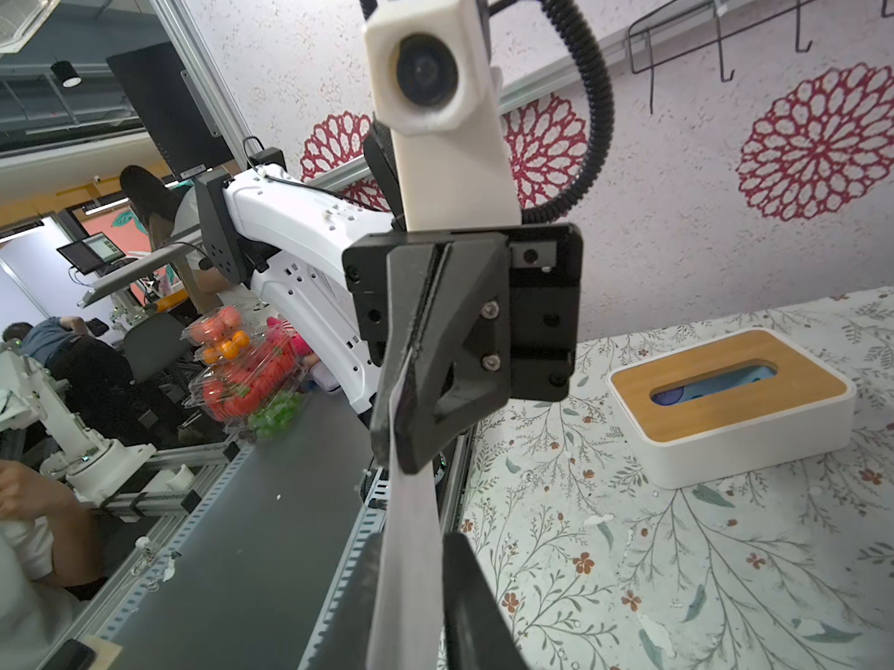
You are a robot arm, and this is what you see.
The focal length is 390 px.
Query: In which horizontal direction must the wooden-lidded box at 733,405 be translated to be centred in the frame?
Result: left
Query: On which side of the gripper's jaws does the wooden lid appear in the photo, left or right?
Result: right
